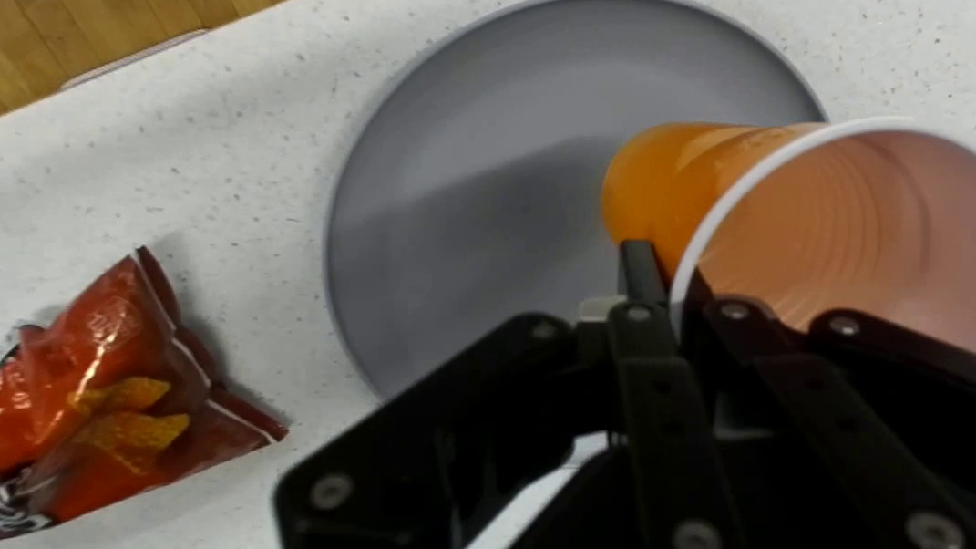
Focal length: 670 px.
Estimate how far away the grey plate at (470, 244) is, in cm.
31.5
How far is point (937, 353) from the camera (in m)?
0.112
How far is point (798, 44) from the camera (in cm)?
31.9
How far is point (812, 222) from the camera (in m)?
0.209
